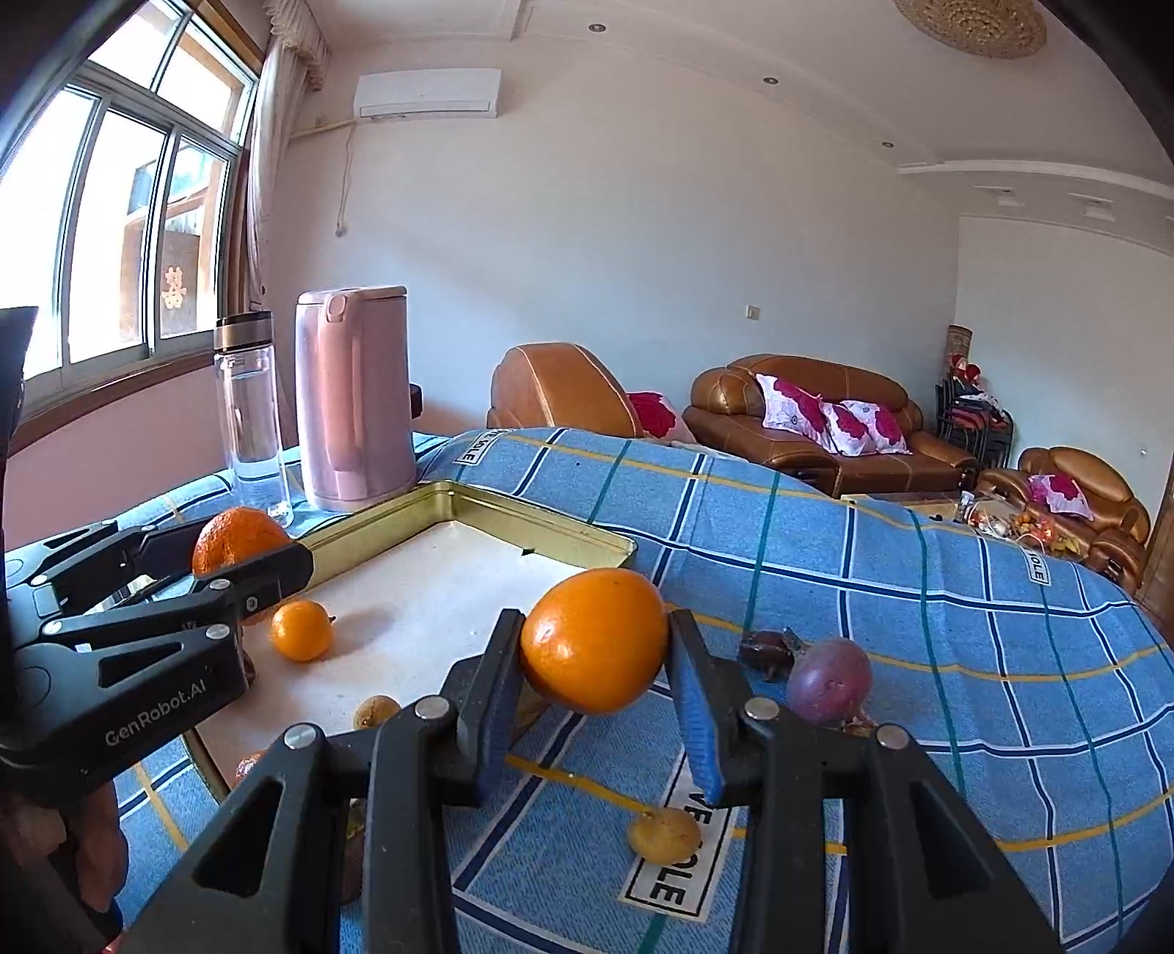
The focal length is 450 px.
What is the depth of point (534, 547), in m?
0.358
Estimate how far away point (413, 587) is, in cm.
30.7
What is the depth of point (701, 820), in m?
0.165
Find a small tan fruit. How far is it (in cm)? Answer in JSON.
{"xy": [666, 836], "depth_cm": 14.1}
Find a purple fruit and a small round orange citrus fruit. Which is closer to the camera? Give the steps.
Purple fruit: pixel (829, 684), depth ≈ 20.0 cm
Small round orange citrus fruit: pixel (596, 634), depth ≈ 9.8 cm
Comparison: 9.8 < 20.0
Closer to the camera: small round orange citrus fruit
